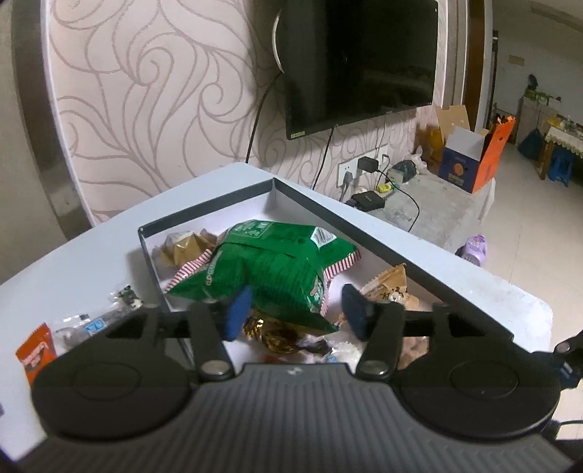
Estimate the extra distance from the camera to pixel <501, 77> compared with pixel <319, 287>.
114.1 inches
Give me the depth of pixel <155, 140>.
18.1 inches
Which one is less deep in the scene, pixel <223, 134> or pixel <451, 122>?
pixel <223, 134>
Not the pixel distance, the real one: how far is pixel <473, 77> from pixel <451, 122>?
64.0 inches
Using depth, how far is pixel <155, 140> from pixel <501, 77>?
204.2 inches
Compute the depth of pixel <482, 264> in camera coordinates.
53.1 inches
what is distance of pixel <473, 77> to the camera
79.1 inches
